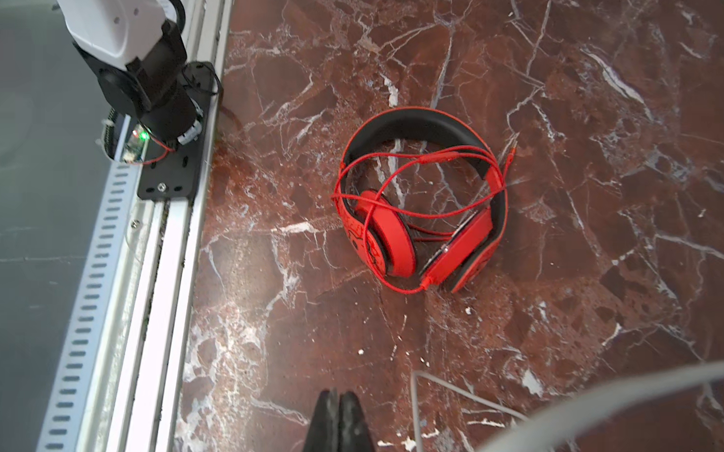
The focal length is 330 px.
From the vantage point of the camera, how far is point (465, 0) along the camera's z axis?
0.497 m

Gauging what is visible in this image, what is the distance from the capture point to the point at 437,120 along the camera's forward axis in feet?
1.259

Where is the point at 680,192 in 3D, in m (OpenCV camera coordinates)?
(0.344, -0.035, 0.393)

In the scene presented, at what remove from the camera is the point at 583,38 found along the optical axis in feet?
1.544

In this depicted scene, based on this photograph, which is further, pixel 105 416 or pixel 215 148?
pixel 215 148

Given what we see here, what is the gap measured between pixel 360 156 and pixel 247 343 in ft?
0.725

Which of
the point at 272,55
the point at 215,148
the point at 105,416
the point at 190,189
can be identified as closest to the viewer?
the point at 105,416

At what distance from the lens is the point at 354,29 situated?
0.480 metres

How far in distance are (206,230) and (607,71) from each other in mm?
537

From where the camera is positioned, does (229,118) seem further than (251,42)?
No

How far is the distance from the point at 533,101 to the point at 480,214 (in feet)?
0.752

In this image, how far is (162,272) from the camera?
356mm

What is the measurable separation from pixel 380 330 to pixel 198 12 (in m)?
0.521

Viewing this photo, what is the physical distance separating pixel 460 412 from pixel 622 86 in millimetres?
419

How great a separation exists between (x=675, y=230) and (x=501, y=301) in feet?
0.657

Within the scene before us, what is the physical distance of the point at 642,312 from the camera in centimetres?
35.0

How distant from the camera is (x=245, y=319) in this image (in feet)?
1.121

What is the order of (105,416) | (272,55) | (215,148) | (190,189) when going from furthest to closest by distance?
1. (272,55)
2. (215,148)
3. (190,189)
4. (105,416)

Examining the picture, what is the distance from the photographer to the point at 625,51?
1.518 feet

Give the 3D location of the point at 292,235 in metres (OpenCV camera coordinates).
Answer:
(-0.081, 0.009, 0.373)

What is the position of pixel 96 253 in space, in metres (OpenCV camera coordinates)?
(-0.308, 0.030, 0.360)

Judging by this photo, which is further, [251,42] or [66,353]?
[251,42]

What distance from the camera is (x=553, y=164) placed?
0.404 meters
